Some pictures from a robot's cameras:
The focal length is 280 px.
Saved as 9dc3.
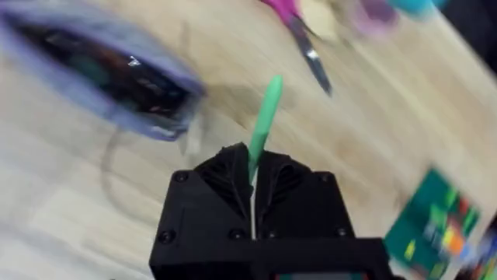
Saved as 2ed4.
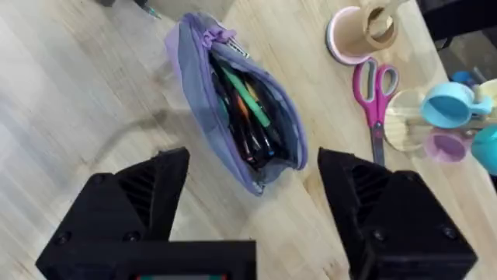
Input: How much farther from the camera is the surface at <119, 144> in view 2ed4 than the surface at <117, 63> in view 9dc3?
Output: 6.2 centimeters
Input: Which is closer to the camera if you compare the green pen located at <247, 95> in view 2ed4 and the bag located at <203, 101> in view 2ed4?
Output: The bag
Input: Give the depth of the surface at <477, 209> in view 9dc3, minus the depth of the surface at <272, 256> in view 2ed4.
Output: 9.9 centimeters
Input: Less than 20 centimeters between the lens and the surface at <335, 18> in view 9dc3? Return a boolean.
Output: False
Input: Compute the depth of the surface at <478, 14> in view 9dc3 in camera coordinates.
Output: 156.6 centimeters
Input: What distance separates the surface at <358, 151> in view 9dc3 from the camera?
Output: 42.7 centimeters
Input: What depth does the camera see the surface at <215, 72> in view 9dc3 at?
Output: 35.1 centimeters
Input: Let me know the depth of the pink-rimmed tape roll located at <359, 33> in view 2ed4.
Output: 35.4 centimeters
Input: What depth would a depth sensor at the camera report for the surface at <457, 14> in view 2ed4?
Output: 121.0 centimeters
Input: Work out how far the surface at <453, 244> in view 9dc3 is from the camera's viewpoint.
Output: 40.8 centimeters
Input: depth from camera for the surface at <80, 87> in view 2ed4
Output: 32.8 centimeters
